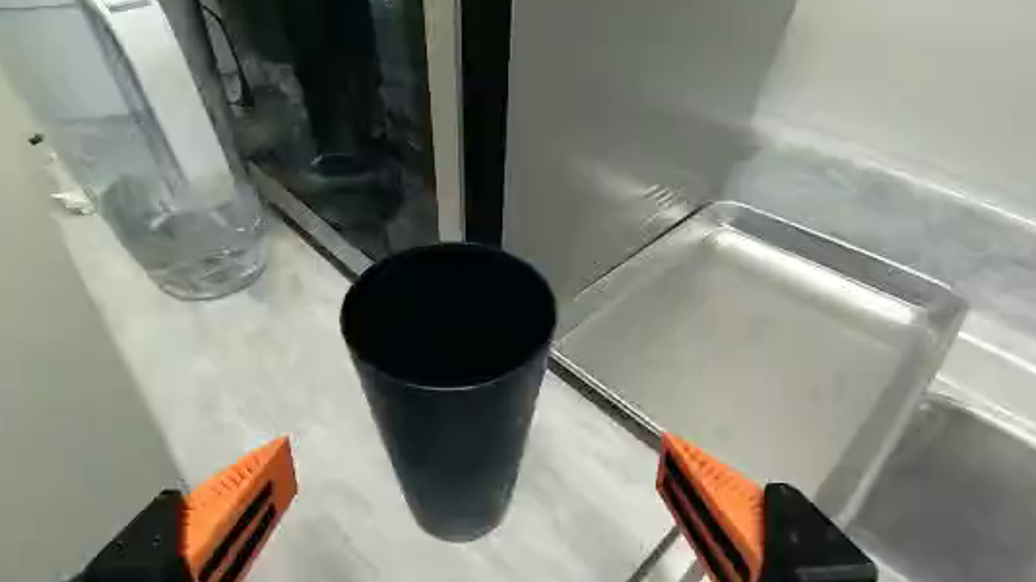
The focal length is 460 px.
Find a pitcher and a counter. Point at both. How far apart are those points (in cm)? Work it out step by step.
Pitcher: pixel (125, 101), depth: about 29.2 cm
Counter: pixel (290, 371), depth: about 38.0 cm
Difference across the image: about 19.3 cm
Depth difference = 38.0 - 29.2 = 8.8 cm
Total distance = sqrt(difference across the image^2 + depth difference^2) = sqrt(19.3^2 + 8.8^2) = 21.2 cm
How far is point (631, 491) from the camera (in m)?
0.303
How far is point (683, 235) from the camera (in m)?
0.467
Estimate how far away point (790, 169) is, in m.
0.466
